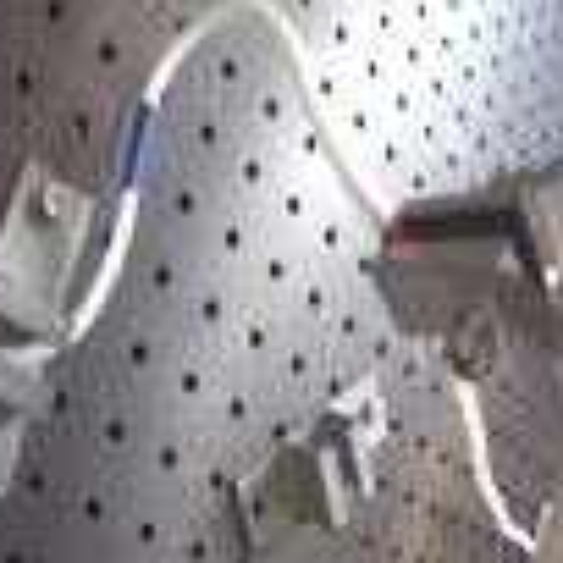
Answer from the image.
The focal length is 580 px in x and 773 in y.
the clip located at (35, 256) to the spot at pixel (240, 57) dist (mm): 113
camera range to the spot at pixel (267, 394) (mm): 265
nearest to cam (the spot at pixel (41, 339)|the spot at pixel (400, 135)): spot at pixel (41, 339)
depth diff the spot at pixel (240, 57) - the clip located at (35, 256) (mm): 55
the spot at pixel (206, 52) observed depth (mm): 244
the spot at pixel (328, 168) distance from viewpoint (mm): 285
measured depth of the spot at pixel (394, 356) (mm): 315
point-to-point distance the spot at pixel (394, 356)–the spot at pixel (400, 135) (mm): 92
